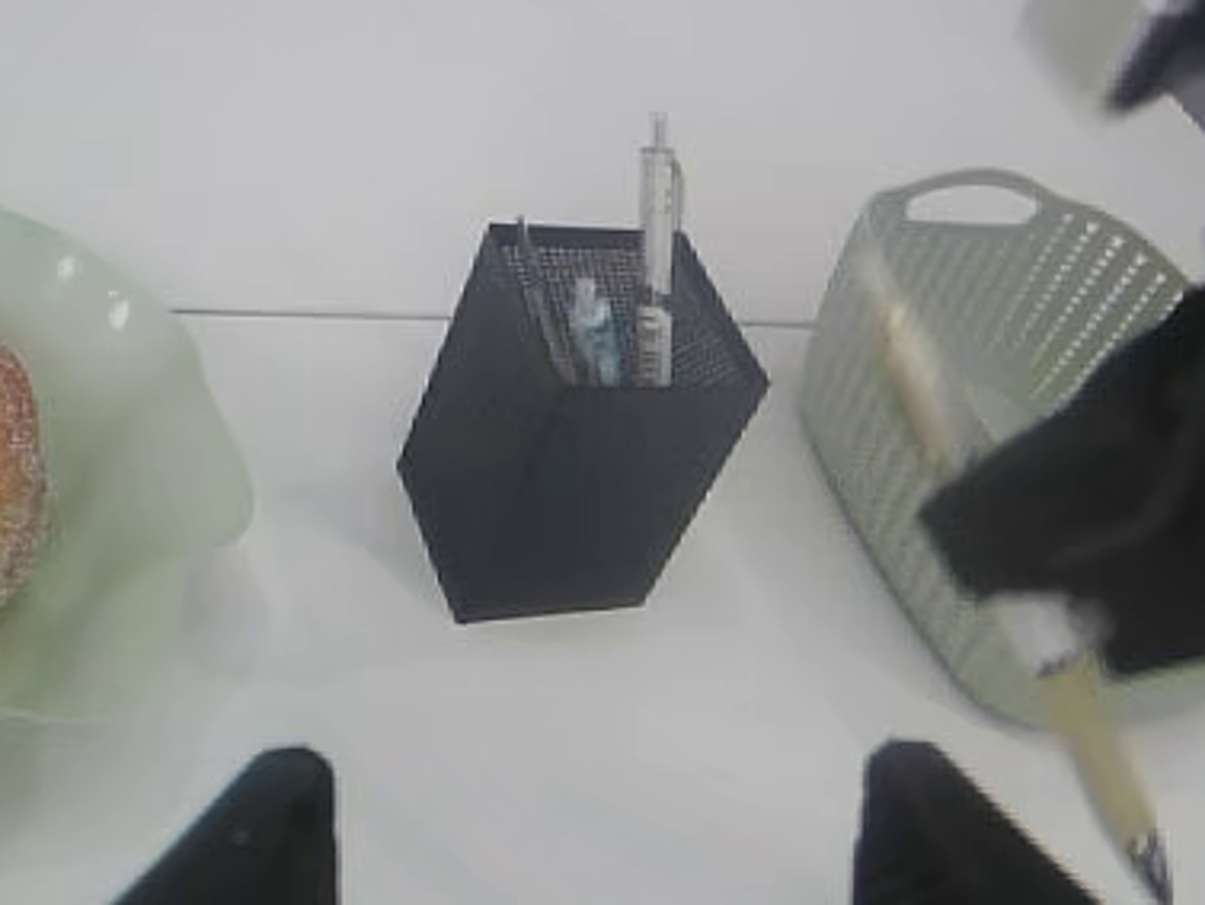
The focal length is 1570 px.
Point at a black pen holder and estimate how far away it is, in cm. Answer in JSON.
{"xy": [557, 487], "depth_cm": 46.6}
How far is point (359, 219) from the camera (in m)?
0.637
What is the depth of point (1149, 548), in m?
0.292
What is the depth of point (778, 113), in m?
0.814
